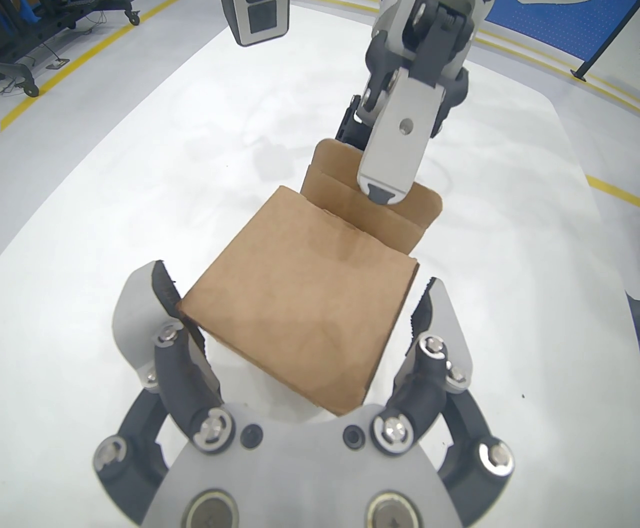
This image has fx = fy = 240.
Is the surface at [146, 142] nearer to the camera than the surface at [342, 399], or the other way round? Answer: the surface at [342, 399]
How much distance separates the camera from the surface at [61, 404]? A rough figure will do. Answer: 13 centimeters
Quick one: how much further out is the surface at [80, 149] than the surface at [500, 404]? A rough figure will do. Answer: 85 centimeters
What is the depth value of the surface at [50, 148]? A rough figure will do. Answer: 101 centimeters
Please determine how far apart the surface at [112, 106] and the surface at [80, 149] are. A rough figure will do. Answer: 32 centimeters
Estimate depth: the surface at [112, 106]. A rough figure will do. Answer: 116 centimeters
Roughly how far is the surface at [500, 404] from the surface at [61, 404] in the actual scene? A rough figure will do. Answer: 30 centimeters
